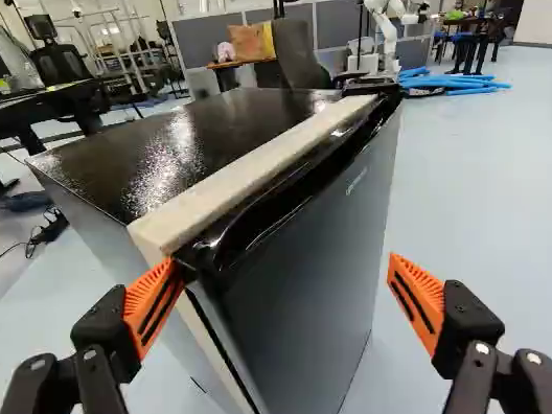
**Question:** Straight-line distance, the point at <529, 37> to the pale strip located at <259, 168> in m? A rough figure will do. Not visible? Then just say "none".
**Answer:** 9.25 metres

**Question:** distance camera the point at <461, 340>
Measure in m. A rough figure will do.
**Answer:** 0.11 metres

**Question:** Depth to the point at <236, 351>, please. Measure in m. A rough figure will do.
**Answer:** 0.22 metres

